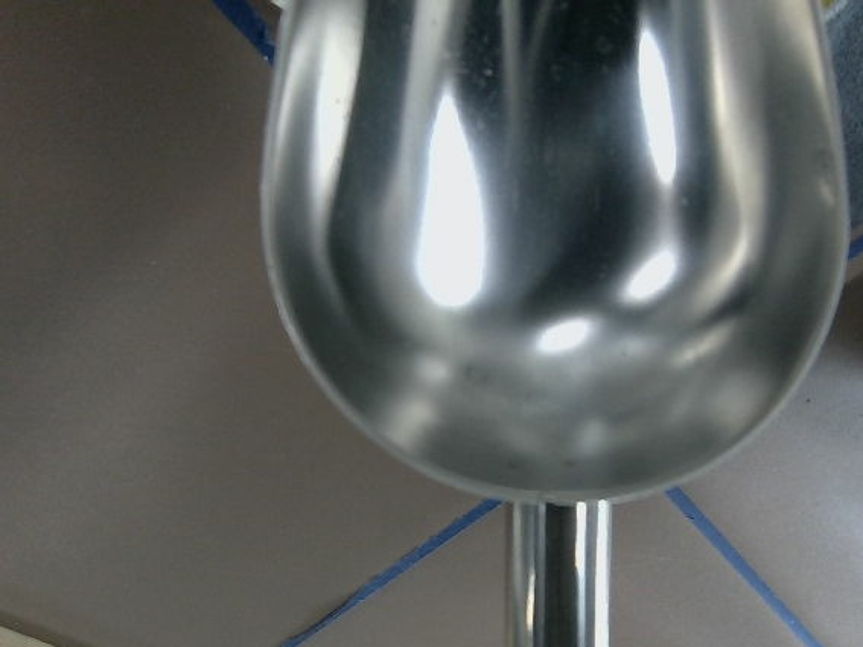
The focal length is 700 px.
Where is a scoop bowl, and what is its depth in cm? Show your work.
Position in the image: (557, 229)
Opposite edges: (267, 251), (843, 251)
Size in pixels = 843 - 267 = 576 px
Real size ≈ 11.3 cm
Distance = focal length * real size / size in pixels = 700 * 11.3 / 576 = 13.7 cm
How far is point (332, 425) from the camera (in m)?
0.381
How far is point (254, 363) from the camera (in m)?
0.352
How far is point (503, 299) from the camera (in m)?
0.130
